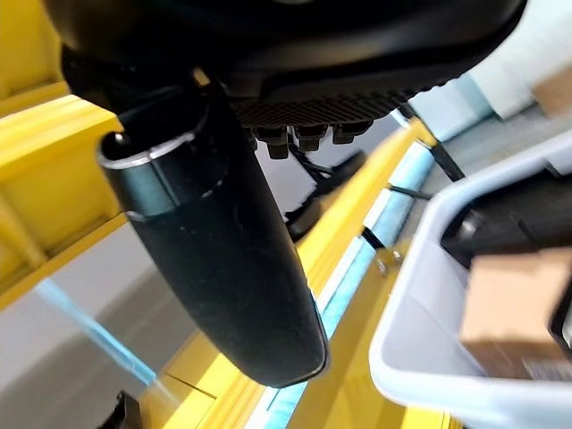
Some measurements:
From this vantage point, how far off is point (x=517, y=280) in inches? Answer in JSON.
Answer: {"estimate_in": 14.1}
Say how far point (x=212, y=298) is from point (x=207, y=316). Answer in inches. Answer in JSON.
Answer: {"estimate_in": 0.3}
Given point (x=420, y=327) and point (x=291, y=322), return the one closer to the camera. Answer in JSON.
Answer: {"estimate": "point (x=291, y=322)"}
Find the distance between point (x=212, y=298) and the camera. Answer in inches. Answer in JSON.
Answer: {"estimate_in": 2.6}
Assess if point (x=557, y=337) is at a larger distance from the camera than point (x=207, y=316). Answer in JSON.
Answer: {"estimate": true}
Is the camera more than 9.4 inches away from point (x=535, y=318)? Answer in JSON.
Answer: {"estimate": true}
